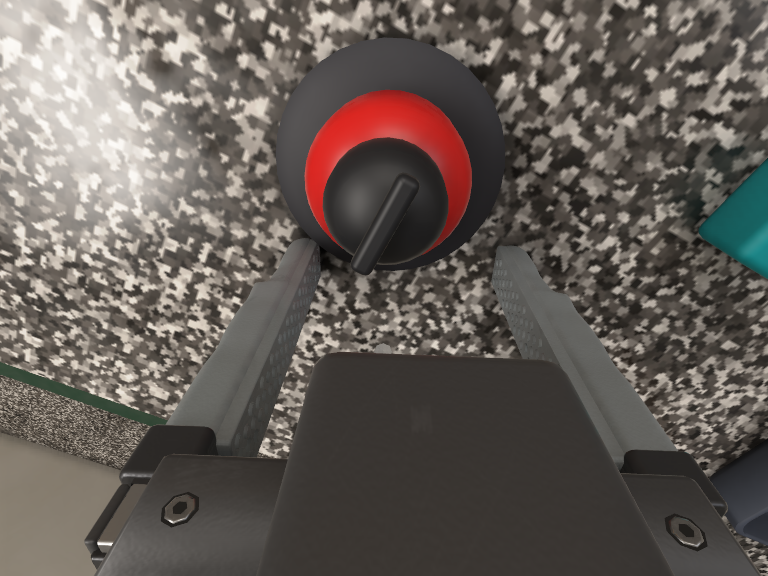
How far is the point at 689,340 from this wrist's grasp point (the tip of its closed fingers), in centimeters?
13.3

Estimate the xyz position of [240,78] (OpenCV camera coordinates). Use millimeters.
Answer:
(-48, -70, 136)

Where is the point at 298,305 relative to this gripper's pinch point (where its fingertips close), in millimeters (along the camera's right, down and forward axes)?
(-36, 17, -39)

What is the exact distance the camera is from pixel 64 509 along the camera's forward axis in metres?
1.307

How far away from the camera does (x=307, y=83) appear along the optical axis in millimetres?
130

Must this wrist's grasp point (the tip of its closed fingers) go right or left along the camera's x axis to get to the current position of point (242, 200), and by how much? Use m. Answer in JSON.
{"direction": "left", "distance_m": 0.064}

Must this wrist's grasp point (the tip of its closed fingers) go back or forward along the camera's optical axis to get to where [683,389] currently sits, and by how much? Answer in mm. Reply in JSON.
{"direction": "forward", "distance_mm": 30}

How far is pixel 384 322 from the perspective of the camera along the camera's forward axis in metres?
0.185

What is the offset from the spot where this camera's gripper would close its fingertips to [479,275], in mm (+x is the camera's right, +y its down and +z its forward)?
(30, 6, 3)

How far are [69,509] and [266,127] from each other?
66.93 inches

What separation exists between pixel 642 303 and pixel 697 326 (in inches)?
1.16

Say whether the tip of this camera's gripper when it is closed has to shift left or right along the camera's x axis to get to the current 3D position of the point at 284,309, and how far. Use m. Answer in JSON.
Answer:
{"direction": "left", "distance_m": 0.038}

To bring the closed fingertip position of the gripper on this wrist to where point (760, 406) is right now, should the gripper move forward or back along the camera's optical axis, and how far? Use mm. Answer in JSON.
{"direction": "forward", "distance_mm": 34}

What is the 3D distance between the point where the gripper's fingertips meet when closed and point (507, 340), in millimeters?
62

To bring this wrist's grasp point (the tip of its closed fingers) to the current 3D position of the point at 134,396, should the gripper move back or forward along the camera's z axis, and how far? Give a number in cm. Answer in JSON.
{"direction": "forward", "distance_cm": 4.8}

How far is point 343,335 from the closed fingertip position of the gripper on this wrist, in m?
0.048

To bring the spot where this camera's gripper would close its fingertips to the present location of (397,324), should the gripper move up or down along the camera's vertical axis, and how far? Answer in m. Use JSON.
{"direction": "down", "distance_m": 0.028}

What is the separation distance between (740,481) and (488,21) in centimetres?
25.3

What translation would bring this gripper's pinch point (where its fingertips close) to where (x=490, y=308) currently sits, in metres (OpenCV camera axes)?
(0.037, 0.020, 0.011)

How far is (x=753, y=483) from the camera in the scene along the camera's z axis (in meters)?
0.207
